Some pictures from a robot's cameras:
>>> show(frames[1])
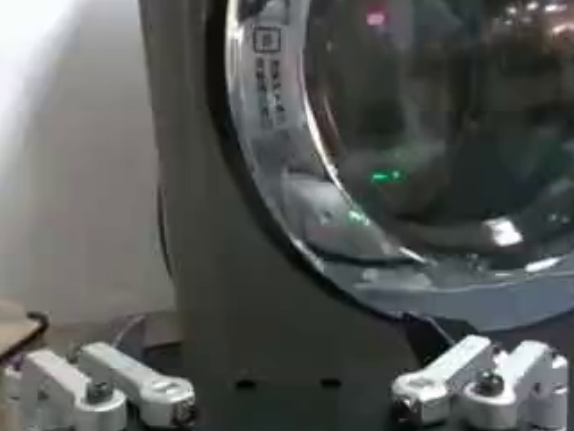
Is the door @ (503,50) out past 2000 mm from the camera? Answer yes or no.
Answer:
No.
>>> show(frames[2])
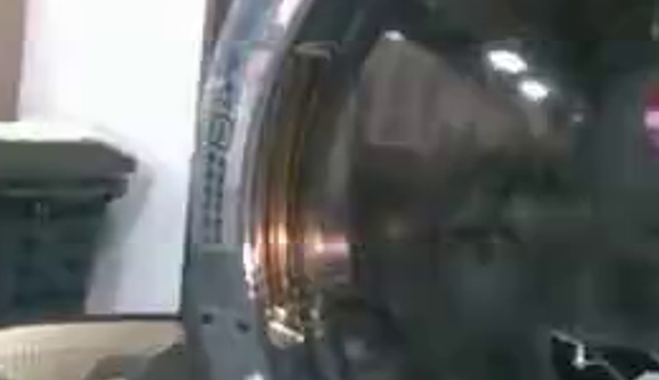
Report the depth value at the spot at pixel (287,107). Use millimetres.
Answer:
506 mm.
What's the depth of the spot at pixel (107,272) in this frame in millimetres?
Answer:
2049 mm.
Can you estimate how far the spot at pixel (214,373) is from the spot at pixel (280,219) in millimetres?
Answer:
108 mm.
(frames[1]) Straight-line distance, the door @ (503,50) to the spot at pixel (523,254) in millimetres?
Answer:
209 mm.
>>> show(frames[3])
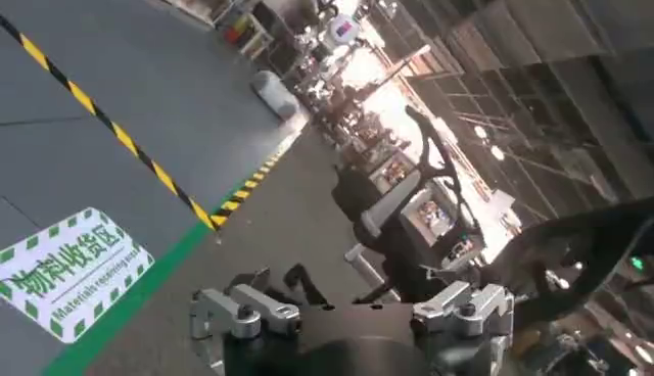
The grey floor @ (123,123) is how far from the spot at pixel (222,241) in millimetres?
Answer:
513 mm.
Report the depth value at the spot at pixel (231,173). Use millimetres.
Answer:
1547 mm.
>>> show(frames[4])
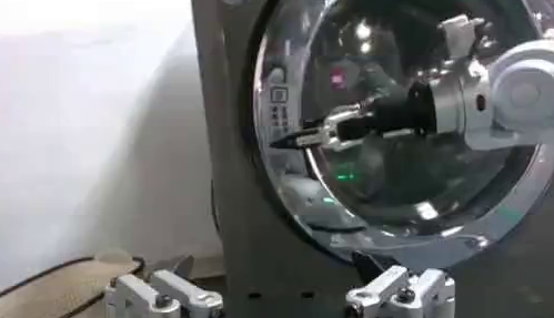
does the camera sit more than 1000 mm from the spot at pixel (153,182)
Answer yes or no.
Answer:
Yes.
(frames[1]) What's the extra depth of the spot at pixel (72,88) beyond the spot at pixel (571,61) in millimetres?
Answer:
734 mm.
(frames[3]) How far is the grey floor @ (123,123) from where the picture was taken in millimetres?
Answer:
1099 mm.
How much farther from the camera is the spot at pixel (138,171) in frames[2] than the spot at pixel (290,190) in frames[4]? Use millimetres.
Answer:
1409 mm.
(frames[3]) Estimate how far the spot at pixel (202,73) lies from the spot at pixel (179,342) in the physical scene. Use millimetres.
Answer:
1972 mm.
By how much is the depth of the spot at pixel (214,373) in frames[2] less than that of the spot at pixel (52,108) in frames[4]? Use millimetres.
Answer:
792 mm.
